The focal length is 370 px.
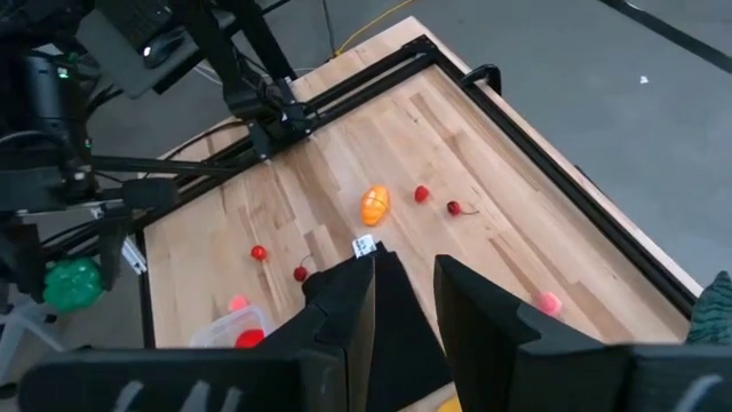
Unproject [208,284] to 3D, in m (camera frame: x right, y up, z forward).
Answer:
(-0.300, -0.141, 0.676)

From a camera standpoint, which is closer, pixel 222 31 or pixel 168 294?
pixel 222 31

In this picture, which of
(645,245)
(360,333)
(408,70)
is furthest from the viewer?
(408,70)

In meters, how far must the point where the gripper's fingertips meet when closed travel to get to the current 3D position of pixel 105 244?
0.323

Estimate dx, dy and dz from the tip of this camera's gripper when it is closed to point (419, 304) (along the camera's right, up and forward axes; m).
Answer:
(0.059, -0.127, 0.447)

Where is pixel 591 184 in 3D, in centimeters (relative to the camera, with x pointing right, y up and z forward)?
(33.8, 3.5, 57.0)

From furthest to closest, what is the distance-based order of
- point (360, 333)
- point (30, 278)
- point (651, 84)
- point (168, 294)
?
point (651, 84) > point (168, 294) > point (30, 278) > point (360, 333)

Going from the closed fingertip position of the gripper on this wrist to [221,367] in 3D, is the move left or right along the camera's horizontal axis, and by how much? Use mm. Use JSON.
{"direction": "left", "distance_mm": 25}

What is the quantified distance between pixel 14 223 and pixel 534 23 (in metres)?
2.260

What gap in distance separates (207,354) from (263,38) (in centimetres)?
123.7

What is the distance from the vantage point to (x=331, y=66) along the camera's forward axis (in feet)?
2.881

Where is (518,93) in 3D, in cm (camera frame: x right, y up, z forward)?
(69.7, 54.4, 176.8)

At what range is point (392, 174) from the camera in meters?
0.686

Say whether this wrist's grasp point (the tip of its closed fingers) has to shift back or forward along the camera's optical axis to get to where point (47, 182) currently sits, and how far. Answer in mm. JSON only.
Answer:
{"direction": "forward", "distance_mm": 178}

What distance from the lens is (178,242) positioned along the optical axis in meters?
0.747

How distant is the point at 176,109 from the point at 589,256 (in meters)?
2.414

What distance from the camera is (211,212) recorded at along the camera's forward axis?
76.4 centimetres

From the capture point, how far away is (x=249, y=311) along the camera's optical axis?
570 mm

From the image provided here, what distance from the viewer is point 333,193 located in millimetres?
702

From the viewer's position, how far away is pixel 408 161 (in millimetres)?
691

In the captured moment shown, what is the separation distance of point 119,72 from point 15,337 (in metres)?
1.512

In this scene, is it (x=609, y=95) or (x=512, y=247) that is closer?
(x=512, y=247)

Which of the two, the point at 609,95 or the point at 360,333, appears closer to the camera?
the point at 360,333

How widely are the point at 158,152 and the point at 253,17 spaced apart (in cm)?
140.6

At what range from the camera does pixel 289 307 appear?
0.611 metres

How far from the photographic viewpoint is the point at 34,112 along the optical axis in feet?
0.938

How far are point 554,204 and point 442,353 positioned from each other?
0.286 metres
